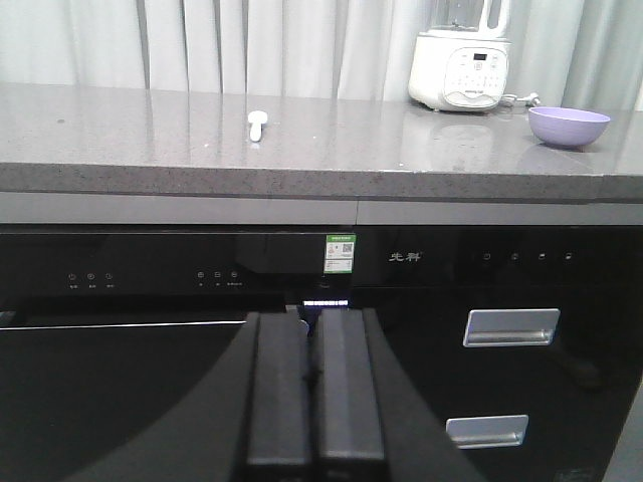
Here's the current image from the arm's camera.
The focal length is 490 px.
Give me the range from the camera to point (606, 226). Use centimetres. 80.5
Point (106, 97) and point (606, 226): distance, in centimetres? 99.4
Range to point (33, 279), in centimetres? 69.4
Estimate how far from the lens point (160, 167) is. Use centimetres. 66.6
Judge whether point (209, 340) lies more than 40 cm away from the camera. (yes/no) Yes.
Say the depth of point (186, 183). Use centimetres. 67.9
